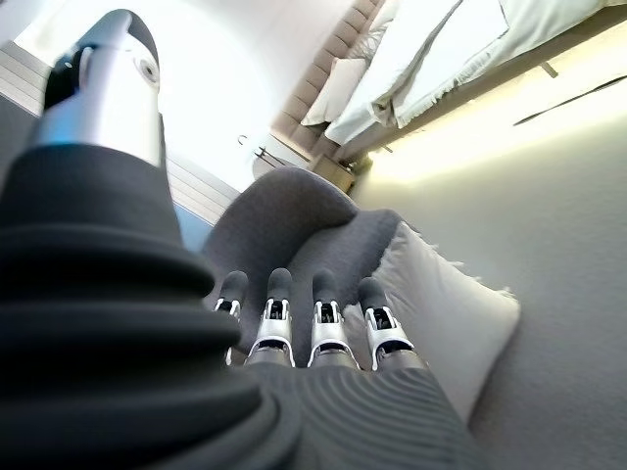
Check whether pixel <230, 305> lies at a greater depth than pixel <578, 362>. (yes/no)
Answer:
no
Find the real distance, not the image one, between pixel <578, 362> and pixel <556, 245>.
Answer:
about 12.8 inches
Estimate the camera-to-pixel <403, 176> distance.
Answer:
about 72.9 inches
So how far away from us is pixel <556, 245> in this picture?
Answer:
about 33.5 inches
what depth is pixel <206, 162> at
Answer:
about 96.6 inches
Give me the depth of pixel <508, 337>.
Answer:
about 29.7 inches
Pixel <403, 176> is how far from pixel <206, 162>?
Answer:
about 59.2 inches
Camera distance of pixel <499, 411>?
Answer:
about 28.5 inches
